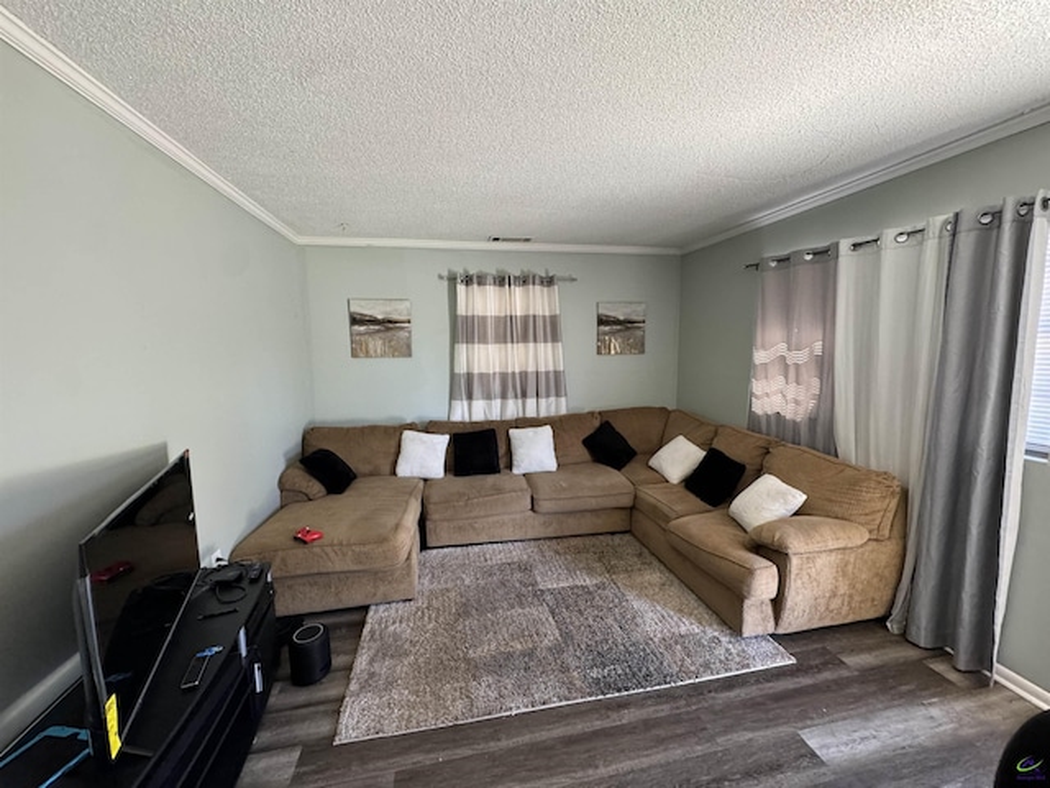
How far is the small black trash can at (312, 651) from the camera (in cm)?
196.5
